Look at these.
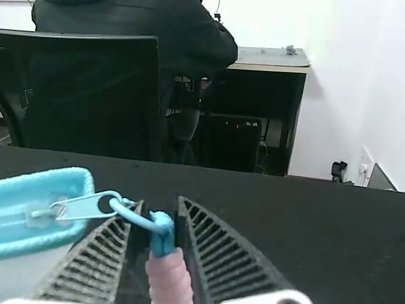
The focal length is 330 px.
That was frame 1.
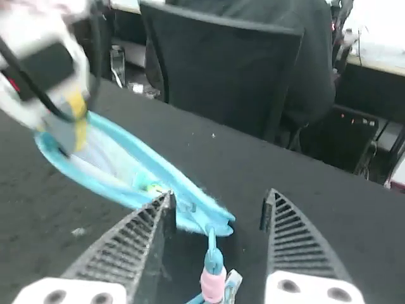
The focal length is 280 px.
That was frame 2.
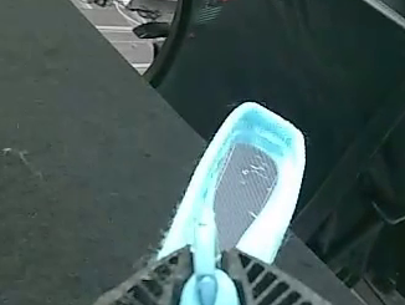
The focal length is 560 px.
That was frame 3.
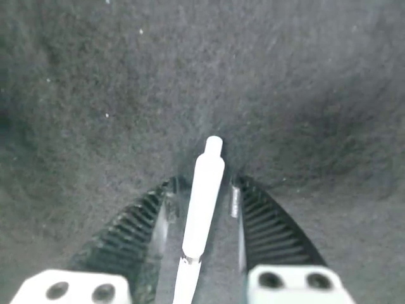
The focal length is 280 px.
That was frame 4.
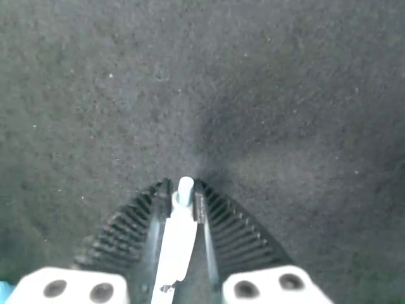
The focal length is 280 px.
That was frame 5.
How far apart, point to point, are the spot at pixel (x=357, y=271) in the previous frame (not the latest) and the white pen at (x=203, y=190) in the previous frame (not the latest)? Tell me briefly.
Roughly 0.09 meters in a straight line.

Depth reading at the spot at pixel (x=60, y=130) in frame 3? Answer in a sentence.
I'd say 0.48 meters.

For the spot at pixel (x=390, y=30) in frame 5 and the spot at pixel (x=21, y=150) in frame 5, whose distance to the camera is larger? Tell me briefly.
Probably the spot at pixel (x=21, y=150) in frame 5.

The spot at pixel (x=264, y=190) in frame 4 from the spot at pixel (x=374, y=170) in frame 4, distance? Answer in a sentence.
The distance is about 0.04 meters.

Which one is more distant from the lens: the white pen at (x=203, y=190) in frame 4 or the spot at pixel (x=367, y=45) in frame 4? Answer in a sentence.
The white pen at (x=203, y=190) in frame 4 is further away.

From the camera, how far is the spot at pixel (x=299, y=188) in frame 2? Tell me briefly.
Looks like 0.40 meters.

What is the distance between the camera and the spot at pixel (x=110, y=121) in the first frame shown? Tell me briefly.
Somewhere near 0.74 meters.

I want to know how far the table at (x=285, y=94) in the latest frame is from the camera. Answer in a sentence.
That's 0.13 meters.

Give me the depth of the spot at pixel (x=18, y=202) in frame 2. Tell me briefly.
0.32 meters, roughly.

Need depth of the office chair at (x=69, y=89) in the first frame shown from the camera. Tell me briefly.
0.69 meters or so.

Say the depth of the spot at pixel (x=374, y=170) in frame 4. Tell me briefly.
Roughly 0.11 meters from the viewpoint.

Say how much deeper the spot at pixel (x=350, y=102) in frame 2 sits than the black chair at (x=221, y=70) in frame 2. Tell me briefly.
0.61 meters, approximately.

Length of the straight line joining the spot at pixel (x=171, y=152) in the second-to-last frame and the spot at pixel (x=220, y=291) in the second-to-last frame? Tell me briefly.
0.10 meters

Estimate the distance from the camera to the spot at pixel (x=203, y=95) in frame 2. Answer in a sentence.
The depth is 0.77 meters.

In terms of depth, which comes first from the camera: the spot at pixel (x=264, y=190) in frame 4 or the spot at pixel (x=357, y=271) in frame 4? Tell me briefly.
The spot at pixel (x=264, y=190) in frame 4, I think.

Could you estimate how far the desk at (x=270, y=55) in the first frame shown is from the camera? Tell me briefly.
Estimated at 1.49 meters.

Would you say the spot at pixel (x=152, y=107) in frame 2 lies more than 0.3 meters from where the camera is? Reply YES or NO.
YES

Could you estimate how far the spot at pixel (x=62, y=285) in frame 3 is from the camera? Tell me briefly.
About 0.37 meters.

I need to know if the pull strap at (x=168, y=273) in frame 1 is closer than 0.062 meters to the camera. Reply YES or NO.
NO

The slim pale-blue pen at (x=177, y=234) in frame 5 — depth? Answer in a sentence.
The depth is 0.14 meters.

